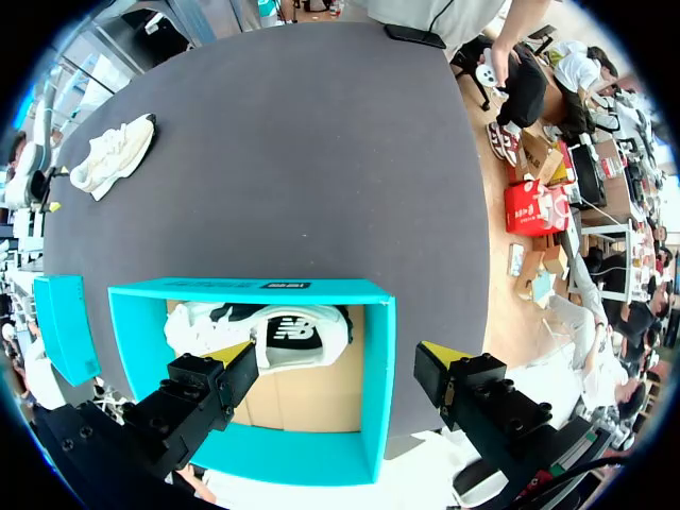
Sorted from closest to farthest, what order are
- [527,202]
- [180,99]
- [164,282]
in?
1. [164,282]
2. [180,99]
3. [527,202]

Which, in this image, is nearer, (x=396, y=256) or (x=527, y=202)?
(x=396, y=256)

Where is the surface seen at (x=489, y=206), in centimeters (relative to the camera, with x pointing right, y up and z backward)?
(92.0, 32.6, -111.6)

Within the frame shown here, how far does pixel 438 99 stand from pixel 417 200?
0.800 feet

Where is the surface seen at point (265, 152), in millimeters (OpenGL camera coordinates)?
(-121, 178, -329)

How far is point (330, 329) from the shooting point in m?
0.24

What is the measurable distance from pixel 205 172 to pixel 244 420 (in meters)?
0.47

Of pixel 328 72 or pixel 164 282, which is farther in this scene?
pixel 328 72

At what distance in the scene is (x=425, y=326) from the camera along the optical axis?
343 mm

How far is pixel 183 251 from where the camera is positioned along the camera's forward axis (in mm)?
325

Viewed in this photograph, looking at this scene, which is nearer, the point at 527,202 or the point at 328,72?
the point at 328,72

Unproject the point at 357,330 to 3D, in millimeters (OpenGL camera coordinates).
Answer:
(30, -110, -337)

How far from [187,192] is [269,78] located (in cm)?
27.8

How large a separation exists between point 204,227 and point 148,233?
5.84 inches

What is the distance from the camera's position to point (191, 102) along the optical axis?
319 millimetres

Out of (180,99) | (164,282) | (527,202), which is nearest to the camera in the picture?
(164,282)

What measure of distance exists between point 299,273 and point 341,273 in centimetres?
6.4

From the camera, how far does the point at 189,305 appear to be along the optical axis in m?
0.27

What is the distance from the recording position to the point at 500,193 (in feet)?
3.67

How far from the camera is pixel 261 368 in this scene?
9.10 inches

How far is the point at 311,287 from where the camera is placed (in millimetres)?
250

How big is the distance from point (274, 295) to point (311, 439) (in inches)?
12.40

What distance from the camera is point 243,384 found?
0.09 meters
